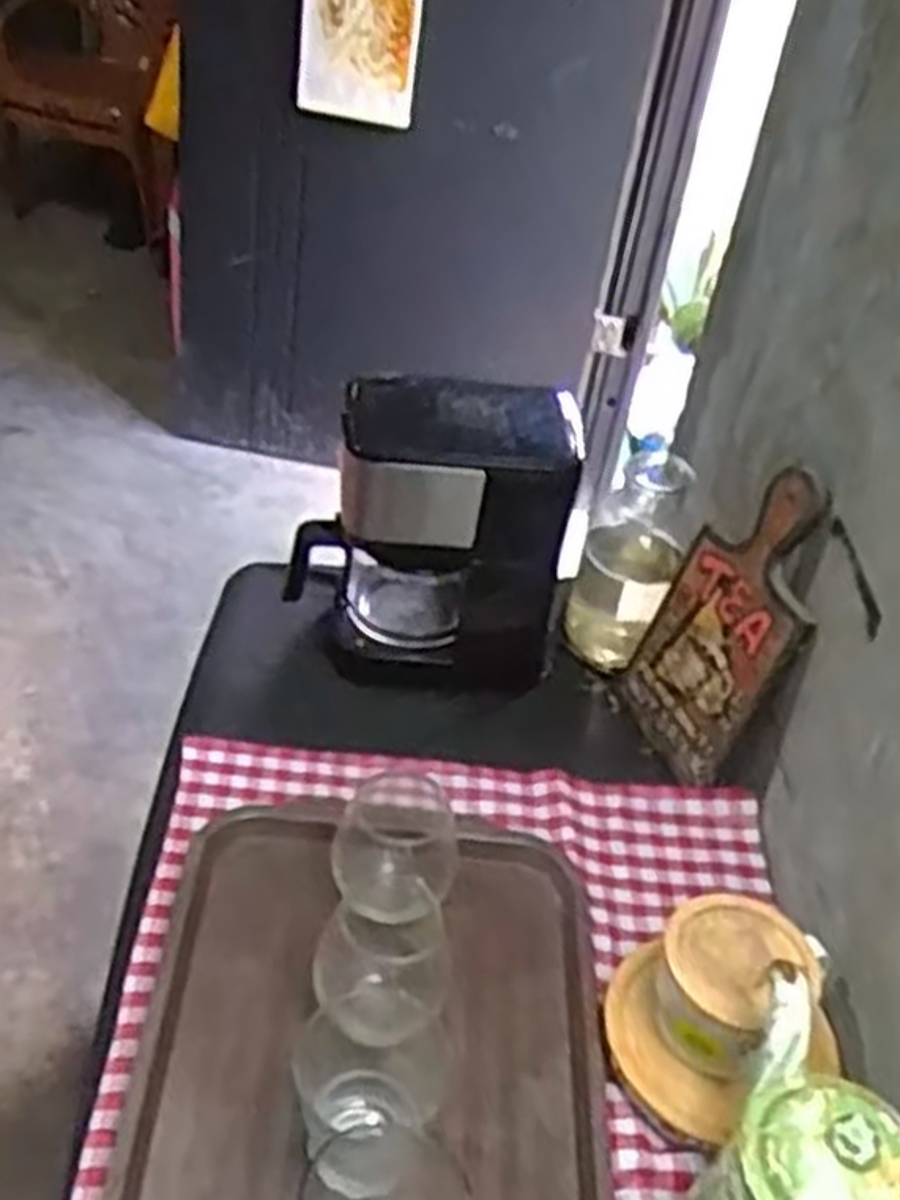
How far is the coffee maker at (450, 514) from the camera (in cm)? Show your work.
Edges: (463, 379), (406, 667)
Physical span ≈ 25.9 cm
Span in pixels = √((463 - 406)² + (667 - 379)²) = 294 px
Focal length ≈ 1230 px
Depth = focal length × physical span / span in pixels = 1230 × 25.9 / 294 = 108.4 cm
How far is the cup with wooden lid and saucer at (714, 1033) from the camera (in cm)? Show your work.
Edges: (615, 1077), (816, 954)
Physical span ≈ 15.5 cm
Span in pixels = √((816 - 615)² + (1077 - 954)²) = 236 px
Depth = focal length × physical span / span in pixels = 1230 × 15.5 / 236 = 80.8 cm
